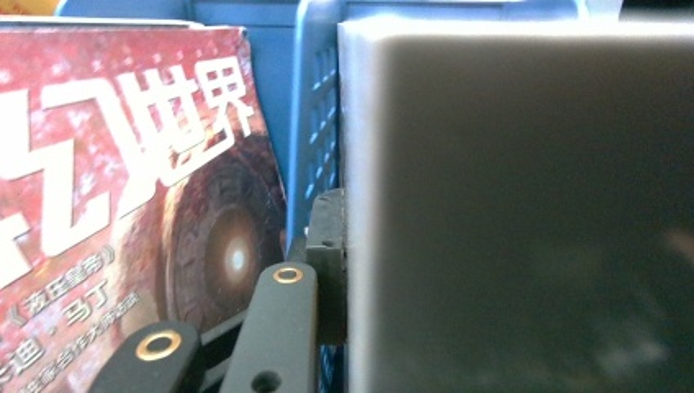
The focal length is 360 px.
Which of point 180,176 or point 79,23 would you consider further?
point 180,176

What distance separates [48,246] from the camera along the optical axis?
0.090m

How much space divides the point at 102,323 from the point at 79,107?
0.063 metres

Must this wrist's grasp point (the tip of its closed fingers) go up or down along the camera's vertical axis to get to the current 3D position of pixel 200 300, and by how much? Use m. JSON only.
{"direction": "down", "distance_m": 0.036}

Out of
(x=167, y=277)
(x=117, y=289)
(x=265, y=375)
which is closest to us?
(x=265, y=375)

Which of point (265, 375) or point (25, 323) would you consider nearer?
point (265, 375)

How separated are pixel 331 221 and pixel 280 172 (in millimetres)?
123

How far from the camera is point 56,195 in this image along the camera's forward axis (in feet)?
0.304

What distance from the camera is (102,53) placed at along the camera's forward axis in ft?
0.353

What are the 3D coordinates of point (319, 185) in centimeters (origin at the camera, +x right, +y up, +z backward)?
(-1.1, 0.4, -14.6)

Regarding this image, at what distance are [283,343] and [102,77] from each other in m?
0.099

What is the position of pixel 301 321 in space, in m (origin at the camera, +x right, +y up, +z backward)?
(-0.008, -0.024, -0.068)

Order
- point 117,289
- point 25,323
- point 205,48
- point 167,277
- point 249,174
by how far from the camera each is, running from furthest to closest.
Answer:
1. point 249,174
2. point 205,48
3. point 167,277
4. point 117,289
5. point 25,323

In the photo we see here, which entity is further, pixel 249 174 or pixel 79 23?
pixel 249 174

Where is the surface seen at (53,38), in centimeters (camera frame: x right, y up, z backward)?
(-7.8, 4.2, -9.4)

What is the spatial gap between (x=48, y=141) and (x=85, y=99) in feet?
0.057

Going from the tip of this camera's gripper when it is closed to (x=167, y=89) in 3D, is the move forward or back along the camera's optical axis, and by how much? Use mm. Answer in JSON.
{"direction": "forward", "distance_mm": 21}

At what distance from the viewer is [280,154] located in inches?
8.53

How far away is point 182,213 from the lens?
0.137 m

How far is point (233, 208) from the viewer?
0.558 feet

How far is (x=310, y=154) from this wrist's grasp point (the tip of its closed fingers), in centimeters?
3.2

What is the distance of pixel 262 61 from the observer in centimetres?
19.4

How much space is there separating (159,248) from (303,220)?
5.3cm

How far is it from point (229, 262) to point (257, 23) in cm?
12.4

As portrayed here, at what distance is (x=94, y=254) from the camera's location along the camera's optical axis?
0.102 metres

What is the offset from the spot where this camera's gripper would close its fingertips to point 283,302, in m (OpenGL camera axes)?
(-0.022, -0.015, 0.039)

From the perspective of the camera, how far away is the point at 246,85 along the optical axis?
190 millimetres
